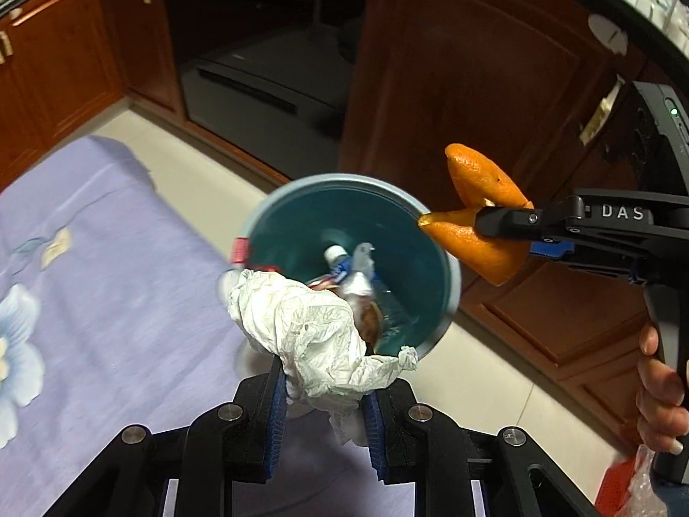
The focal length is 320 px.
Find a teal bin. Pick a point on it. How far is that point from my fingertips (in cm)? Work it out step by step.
Where the fingertips would meet: pixel (320, 357), depth ≈ 13.1 cm
Teal bin: pixel (315, 213), depth ≈ 39.9 cm
Forward = object depth - fingertip depth = 39.9 - 13.1 = 26.8 cm
Right of the fingertips ≈ -0.8 cm
Down from the fingertips ≈ -11.3 cm
Distance = sqrt(forward^2 + right^2 + down^2) = sqrt(26.8^2 + (-0.8)^2 + (-11.3)^2) = 29.1 cm
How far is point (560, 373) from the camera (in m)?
0.580
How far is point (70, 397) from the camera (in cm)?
17.0
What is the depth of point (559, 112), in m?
0.276
